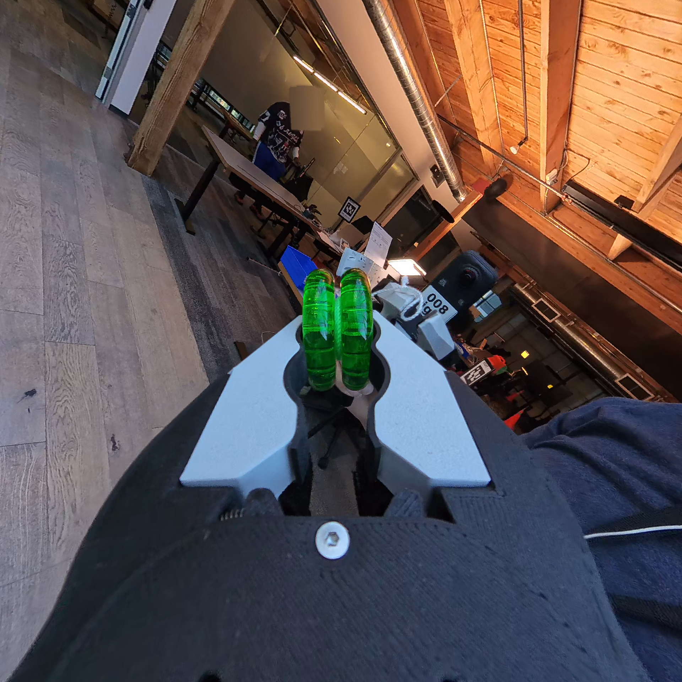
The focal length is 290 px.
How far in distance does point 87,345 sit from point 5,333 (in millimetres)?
244

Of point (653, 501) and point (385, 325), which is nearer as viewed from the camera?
point (385, 325)

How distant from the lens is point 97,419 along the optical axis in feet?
3.69

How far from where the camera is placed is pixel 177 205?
2.82 m

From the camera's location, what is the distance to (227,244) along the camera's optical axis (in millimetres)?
3037

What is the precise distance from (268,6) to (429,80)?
2.78 meters

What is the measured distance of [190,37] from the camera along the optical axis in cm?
221.8

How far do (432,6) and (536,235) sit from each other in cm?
353.1

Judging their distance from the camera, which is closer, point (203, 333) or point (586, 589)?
point (586, 589)

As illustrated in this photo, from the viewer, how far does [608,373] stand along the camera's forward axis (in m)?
4.78

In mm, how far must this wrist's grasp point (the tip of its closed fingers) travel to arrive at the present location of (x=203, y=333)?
1932

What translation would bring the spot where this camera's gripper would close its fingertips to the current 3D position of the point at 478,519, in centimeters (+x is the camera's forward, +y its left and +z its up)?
(-9.6, -2.8, -5.0)

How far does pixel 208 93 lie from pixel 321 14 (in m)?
2.08

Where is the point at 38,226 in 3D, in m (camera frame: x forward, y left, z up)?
(1.527, 1.614, 0.609)

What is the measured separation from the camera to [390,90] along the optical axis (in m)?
4.57

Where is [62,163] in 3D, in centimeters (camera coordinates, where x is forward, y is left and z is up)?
(202.2, 196.9, 125.1)

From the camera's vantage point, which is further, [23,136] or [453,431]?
[23,136]

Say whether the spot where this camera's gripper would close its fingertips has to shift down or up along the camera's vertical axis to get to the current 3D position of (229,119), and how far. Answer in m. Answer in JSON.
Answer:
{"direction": "up", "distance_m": 3.415}

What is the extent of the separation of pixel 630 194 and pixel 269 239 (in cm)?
455.1

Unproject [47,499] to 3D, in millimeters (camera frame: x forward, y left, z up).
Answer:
(890, 912, -492)

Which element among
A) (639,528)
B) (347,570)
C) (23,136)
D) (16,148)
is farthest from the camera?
(23,136)

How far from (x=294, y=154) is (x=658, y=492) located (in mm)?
4889

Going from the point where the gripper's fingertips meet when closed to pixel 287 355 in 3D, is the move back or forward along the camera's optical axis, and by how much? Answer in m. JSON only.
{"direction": "back", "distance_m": 0.050}

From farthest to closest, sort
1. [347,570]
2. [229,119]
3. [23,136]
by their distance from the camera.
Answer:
[229,119]
[23,136]
[347,570]

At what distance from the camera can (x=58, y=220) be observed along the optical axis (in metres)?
1.65

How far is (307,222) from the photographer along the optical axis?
299.1cm

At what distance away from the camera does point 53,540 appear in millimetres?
840
